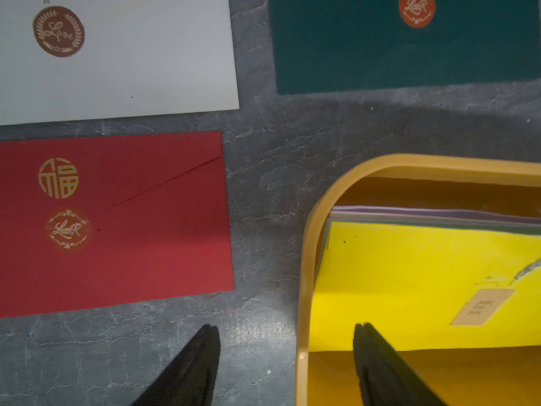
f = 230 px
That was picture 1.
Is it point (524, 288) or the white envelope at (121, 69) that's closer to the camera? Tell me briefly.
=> Point (524, 288) is closer.
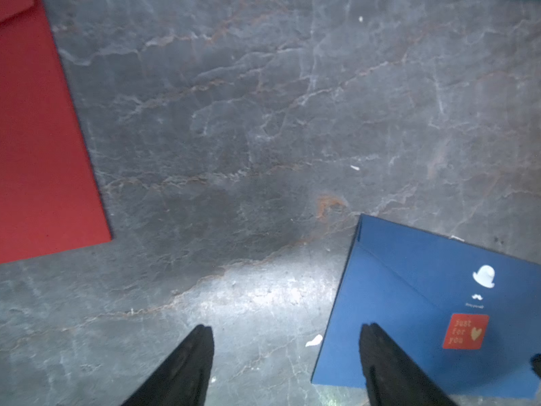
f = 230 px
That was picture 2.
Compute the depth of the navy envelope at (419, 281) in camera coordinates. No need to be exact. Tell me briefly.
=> Somewhere near 15 centimeters.
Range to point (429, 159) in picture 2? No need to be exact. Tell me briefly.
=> That's 14 centimeters.
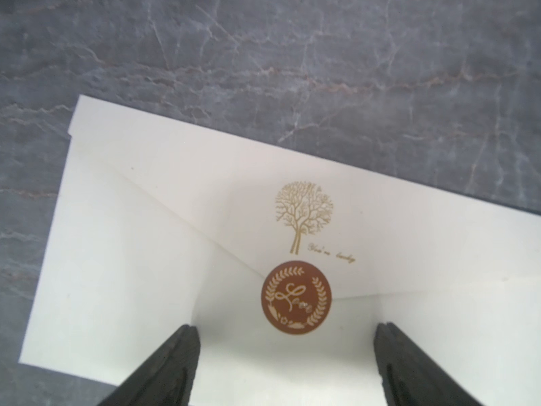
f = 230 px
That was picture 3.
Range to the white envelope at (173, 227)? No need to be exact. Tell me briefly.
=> About 10 centimeters.
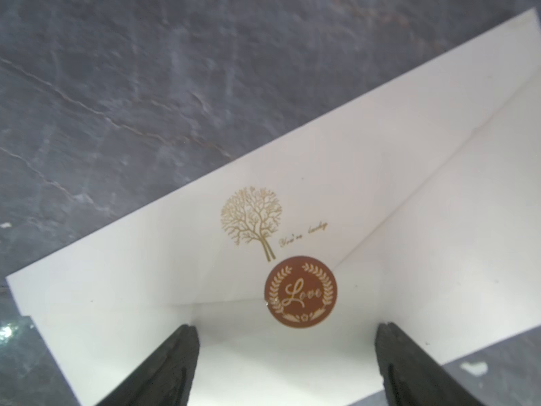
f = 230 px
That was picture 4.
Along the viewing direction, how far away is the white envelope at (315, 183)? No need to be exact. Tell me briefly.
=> 9 centimeters or so.
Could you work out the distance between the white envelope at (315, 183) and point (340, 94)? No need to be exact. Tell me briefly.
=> Roughly 3 centimeters.
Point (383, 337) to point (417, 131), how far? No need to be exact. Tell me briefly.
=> Straight line: 8 centimeters.
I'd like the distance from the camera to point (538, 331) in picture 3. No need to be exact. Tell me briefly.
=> The depth is 9 centimeters.
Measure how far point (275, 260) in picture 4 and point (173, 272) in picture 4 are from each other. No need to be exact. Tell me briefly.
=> They're about 4 centimeters apart.
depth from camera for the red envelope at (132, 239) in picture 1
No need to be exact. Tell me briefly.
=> I'd say 17 centimeters.
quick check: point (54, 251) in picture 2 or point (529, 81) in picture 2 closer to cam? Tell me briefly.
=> It's point (54, 251) in picture 2.
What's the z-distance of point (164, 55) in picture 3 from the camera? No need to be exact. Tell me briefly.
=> Depth: 10 centimeters.
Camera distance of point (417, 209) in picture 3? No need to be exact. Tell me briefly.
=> It's roughly 9 centimeters from the lens.
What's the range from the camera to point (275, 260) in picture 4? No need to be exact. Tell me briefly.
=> 9 centimeters or so.
